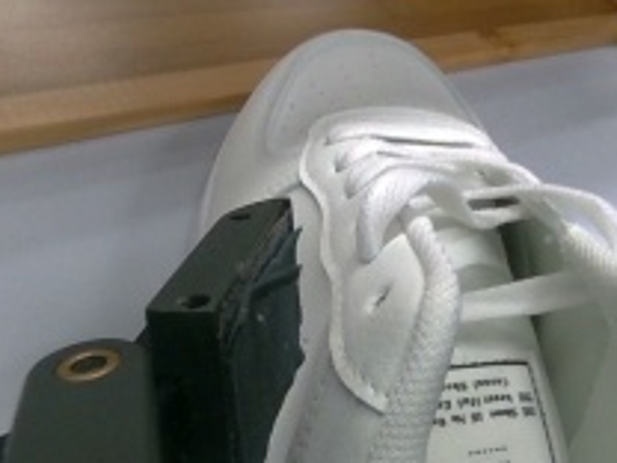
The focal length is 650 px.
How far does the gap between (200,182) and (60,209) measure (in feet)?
0.16

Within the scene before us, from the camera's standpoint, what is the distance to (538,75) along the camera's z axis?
0.36 m

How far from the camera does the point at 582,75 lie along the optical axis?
0.37 m

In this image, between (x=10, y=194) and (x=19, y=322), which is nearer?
(x=19, y=322)

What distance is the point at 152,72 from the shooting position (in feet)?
0.95

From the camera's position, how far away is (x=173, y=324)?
77 mm

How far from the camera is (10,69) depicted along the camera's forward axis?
0.28 meters

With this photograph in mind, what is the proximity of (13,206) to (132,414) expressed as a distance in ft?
0.61

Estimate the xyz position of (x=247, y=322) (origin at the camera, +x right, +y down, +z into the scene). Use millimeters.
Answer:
(-7, 11, 82)

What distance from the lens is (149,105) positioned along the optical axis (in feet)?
0.89

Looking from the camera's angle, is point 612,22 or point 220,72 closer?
point 220,72

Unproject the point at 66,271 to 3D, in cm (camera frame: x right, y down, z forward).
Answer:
(-7.5, 1.3, 22.1)

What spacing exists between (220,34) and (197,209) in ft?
0.36

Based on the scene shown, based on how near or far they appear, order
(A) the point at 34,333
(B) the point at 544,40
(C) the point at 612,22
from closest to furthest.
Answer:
(A) the point at 34,333 < (B) the point at 544,40 < (C) the point at 612,22

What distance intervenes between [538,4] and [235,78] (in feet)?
0.75

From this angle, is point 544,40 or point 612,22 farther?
point 612,22

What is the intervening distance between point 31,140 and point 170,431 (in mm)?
201

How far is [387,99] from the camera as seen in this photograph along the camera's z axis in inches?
8.38

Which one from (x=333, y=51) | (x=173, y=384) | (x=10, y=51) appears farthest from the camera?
(x=10, y=51)

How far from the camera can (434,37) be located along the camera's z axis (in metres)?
0.35

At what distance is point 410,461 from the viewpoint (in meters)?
0.08

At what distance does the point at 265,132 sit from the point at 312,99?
0.02 metres

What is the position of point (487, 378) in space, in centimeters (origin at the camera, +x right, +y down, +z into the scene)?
(4.0, 3.3, 14.0)
